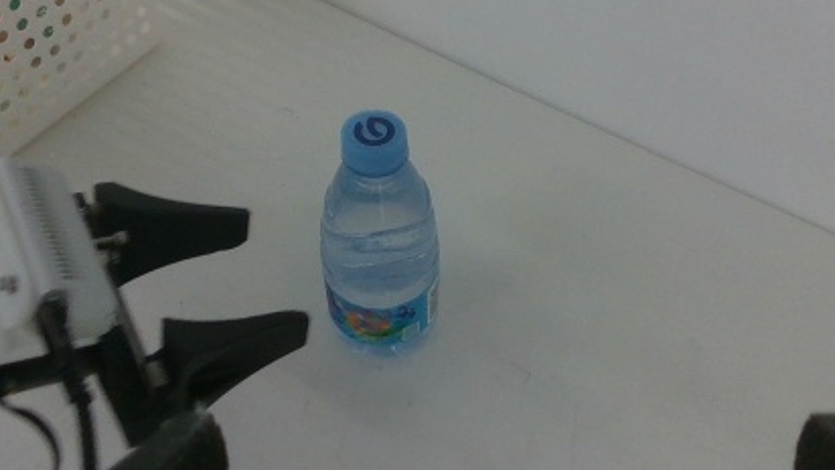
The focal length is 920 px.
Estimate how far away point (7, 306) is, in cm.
34.2
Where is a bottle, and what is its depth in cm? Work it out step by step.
Pixel: (375, 219)
Endpoints: (323, 230), (434, 230)
Size in pixels = 434 − 323 = 111 px
Physical size ≈ 5.9 cm
Depth = focal length × physical size / size in pixels = 920 × 5.9 / 111 = 48.9 cm
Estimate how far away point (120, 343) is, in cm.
38.1
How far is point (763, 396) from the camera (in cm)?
55.0
